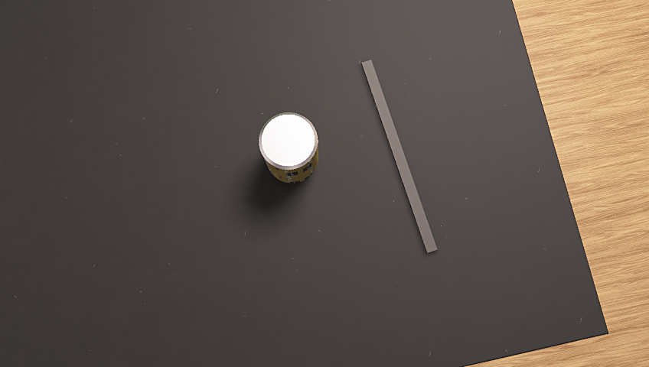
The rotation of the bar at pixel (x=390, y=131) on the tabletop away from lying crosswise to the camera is 72°.
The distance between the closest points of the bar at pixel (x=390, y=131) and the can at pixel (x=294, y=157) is 4.0 in.
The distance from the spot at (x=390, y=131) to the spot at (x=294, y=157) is 7.0 in.
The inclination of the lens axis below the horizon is 81°.
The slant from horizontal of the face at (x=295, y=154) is 0°.
